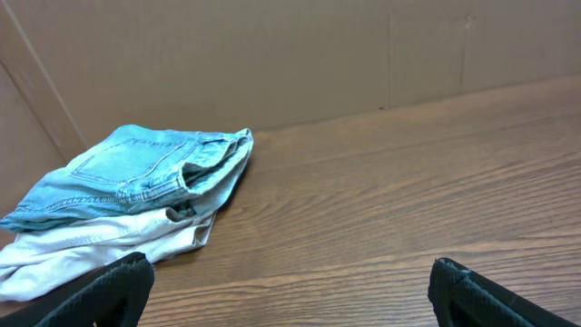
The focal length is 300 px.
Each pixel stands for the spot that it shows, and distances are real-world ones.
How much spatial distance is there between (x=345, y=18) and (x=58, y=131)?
655mm

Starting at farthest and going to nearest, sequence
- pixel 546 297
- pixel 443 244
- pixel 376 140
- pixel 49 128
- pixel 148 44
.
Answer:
pixel 49 128
pixel 148 44
pixel 376 140
pixel 443 244
pixel 546 297

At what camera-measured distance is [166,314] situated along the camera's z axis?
0.937 feet

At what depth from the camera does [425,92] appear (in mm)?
602

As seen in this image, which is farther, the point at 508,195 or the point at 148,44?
the point at 148,44

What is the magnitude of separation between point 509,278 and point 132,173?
0.45 meters

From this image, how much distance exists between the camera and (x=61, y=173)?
16.10 inches

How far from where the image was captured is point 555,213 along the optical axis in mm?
303

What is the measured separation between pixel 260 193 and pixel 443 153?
10.90 inches

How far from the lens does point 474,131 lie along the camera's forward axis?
0.47 metres

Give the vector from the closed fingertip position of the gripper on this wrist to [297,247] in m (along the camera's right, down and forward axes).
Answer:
(0.007, 0.059, 0.234)

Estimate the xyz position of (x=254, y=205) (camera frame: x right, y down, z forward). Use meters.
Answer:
(-0.052, 0.058, 0.412)

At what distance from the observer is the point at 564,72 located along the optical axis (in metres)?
0.59

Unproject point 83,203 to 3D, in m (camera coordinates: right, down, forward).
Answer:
(-0.253, 0.048, 0.356)

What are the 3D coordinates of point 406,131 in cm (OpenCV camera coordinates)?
(20.0, -5.8, 51.6)

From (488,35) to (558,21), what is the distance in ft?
0.41

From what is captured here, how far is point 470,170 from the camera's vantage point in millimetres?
390

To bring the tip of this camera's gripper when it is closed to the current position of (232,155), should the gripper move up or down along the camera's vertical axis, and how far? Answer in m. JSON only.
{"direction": "up", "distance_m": 0.046}

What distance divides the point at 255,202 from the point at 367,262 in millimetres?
184

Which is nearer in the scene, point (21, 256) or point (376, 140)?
point (21, 256)

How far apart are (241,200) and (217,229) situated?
0.06 meters

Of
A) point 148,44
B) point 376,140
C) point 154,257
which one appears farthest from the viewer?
point 148,44

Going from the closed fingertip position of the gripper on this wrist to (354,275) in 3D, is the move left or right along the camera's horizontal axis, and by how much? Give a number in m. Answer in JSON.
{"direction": "right", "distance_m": 0.062}

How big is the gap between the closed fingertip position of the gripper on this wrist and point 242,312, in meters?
0.21

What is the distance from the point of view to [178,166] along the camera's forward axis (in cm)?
33.2

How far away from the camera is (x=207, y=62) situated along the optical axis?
56.8 centimetres

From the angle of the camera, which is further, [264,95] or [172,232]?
[264,95]
